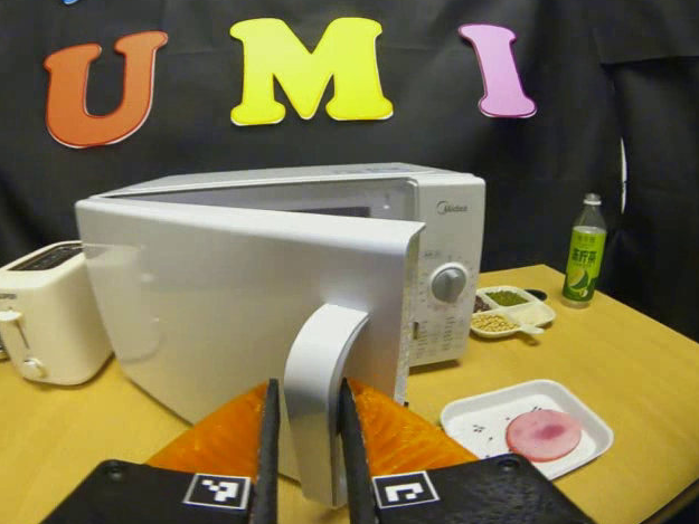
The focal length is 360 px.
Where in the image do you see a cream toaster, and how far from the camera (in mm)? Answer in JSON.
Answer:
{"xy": [45, 326], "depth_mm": 293}

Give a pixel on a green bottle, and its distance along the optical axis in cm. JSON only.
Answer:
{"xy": [584, 253], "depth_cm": 50.0}

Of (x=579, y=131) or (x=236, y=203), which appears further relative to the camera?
(x=579, y=131)

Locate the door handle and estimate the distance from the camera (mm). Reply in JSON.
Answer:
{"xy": [320, 381], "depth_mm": 124}

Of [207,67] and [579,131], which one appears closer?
[207,67]

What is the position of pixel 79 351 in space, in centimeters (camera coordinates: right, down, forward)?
(-32.4, 13.6, 33.6)

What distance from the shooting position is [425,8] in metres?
0.676

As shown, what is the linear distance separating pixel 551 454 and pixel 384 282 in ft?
0.984

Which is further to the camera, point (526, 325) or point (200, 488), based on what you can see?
point (526, 325)

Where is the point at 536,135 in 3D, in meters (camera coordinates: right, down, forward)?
(0.474, -0.341, 0.753)

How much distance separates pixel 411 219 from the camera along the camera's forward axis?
350mm

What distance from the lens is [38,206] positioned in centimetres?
57.7

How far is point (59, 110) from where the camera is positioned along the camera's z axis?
0.535 meters

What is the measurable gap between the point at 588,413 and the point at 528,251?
25.04 inches

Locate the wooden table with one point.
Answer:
(644, 370)

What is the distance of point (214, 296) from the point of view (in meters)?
0.178

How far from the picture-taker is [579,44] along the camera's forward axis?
2.114ft

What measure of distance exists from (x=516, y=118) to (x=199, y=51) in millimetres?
769

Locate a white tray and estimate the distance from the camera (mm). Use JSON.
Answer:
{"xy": [488, 415], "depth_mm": 332}

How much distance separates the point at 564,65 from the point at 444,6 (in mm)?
364

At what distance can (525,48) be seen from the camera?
2.253ft

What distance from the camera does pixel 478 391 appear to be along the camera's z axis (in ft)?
1.239
